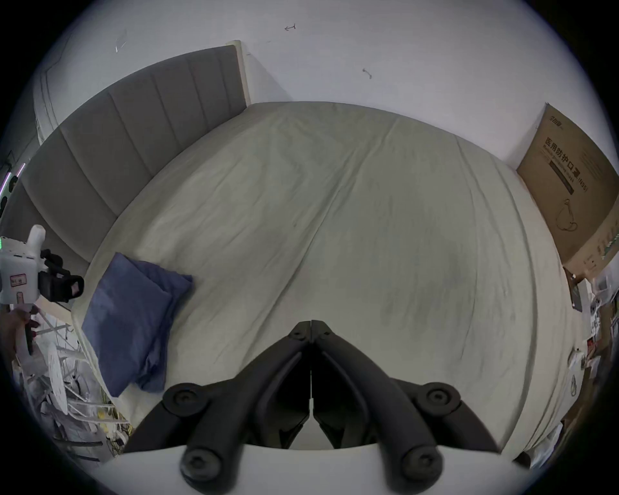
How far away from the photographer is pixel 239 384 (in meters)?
0.05

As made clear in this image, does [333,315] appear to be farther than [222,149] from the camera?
No

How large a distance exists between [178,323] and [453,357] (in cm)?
36.2

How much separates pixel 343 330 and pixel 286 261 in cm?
11.2

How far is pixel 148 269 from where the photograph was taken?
0.22 metres

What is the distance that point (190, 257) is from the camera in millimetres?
244

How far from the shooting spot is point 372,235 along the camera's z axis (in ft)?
0.85

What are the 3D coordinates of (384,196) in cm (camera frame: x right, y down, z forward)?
(13.4, -9.3, 30.3)

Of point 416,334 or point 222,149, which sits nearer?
point 416,334

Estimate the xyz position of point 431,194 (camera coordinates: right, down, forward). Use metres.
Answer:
(0.248, -0.108, 0.308)

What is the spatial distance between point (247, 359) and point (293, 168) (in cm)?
34.1

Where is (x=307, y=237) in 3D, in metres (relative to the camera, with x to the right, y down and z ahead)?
(-0.003, -0.014, 0.258)

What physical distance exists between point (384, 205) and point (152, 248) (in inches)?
16.82

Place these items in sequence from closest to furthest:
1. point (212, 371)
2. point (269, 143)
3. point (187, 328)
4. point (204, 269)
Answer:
point (212, 371) → point (187, 328) → point (204, 269) → point (269, 143)

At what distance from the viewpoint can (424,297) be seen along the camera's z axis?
20.5 cm

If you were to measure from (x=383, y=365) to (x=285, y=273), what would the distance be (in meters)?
0.16

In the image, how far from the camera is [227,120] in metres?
0.63

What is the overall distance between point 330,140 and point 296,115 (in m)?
0.26

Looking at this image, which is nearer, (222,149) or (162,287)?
(162,287)

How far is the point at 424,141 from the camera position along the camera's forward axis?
1.476 ft

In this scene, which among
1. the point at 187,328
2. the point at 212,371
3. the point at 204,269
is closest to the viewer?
the point at 212,371

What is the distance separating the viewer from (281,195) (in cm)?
30.7

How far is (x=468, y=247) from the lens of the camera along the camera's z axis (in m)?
0.24
